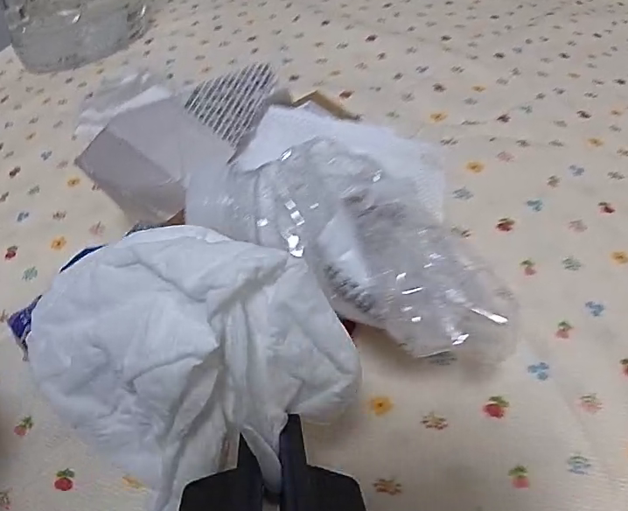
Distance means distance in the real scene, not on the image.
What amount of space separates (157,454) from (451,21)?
386mm

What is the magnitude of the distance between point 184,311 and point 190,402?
0.82 inches

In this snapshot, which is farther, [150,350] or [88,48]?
[88,48]

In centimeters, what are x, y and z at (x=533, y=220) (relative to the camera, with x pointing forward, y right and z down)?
(22.1, 9.6, -1.6)

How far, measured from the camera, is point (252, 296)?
120mm

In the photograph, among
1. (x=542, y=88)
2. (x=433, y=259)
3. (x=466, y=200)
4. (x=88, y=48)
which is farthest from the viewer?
(x=88, y=48)

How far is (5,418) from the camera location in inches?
6.49

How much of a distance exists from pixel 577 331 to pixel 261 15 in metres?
0.357

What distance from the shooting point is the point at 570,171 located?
24.4 centimetres

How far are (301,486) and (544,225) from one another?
0.172m

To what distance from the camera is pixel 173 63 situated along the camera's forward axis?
36.2 centimetres

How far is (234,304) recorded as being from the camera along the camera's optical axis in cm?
11.9

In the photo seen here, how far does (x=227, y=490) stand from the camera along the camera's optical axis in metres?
0.092

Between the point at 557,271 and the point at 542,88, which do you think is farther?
the point at 542,88

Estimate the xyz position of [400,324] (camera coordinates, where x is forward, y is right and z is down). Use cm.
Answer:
(14.1, 2.3, 1.8)

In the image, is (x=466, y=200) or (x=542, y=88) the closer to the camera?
(x=466, y=200)

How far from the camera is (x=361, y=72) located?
32.4 centimetres

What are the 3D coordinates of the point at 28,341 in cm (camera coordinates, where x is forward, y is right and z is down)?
(13.3, -7.9, 2.3)

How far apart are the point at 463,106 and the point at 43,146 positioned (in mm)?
251

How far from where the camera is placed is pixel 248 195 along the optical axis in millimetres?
159

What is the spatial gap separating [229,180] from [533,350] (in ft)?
0.385

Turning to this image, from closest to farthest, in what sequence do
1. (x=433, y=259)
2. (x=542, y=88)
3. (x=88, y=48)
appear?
1. (x=433, y=259)
2. (x=542, y=88)
3. (x=88, y=48)

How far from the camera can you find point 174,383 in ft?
0.367
